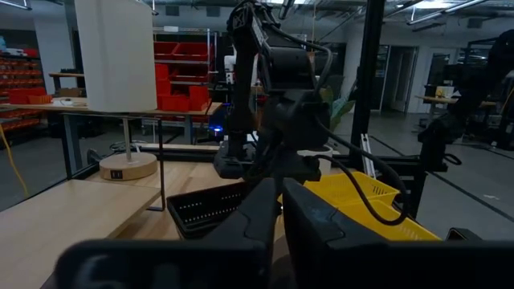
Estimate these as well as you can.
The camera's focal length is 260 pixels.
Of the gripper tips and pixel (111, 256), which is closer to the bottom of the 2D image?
pixel (111, 256)

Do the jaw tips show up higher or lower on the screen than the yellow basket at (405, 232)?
higher

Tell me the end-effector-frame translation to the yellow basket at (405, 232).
right 21.9cm; down 20.8cm; forward 23.9cm

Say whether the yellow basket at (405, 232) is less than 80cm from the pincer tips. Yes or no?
yes

